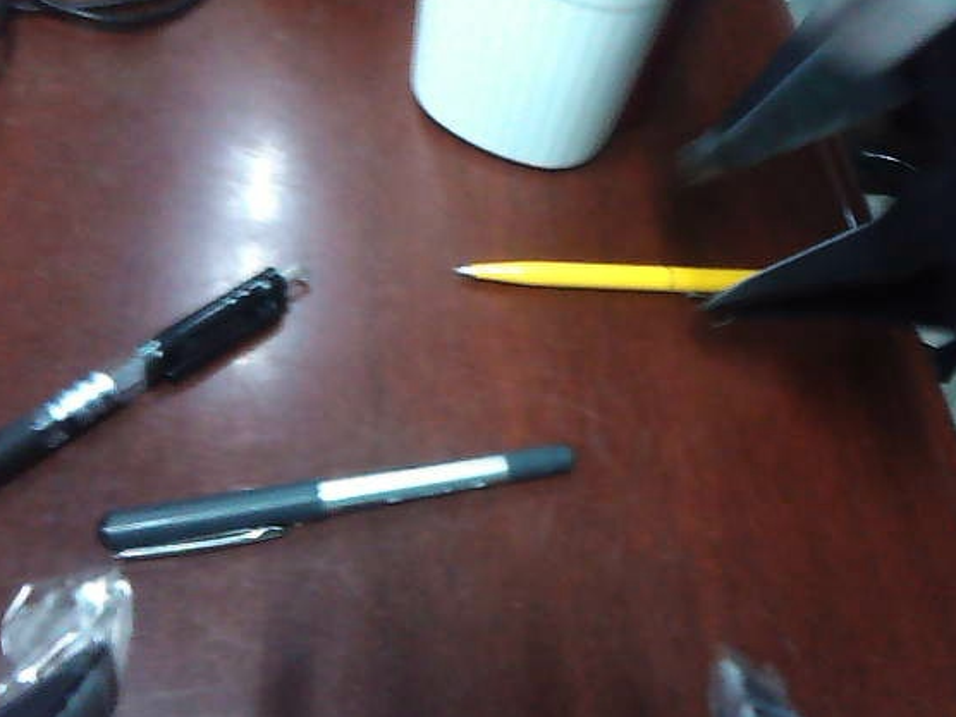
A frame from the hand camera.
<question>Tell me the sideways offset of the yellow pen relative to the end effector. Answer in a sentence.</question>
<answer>Laterally, the yellow pen lies away from the gripper tips by 21 millimetres to the right.</answer>
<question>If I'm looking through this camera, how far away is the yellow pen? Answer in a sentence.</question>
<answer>The scene depth at the yellow pen is 282 millimetres.</answer>
